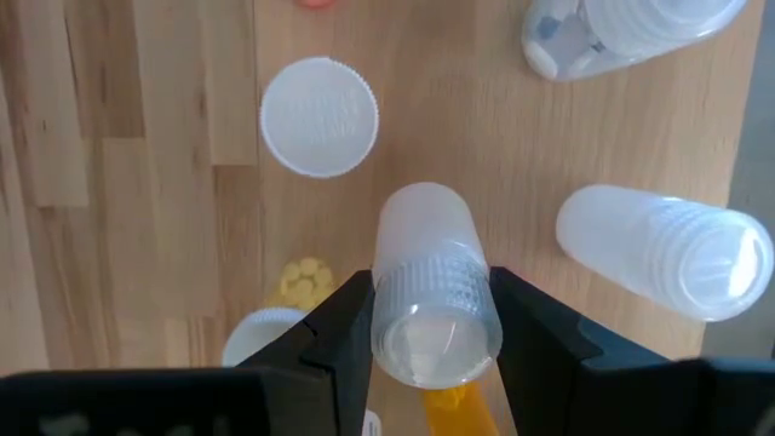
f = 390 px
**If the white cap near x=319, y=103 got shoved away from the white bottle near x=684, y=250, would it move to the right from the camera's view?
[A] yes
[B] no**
[B] no

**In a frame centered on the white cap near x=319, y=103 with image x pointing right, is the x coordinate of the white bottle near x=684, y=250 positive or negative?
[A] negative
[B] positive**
[B] positive

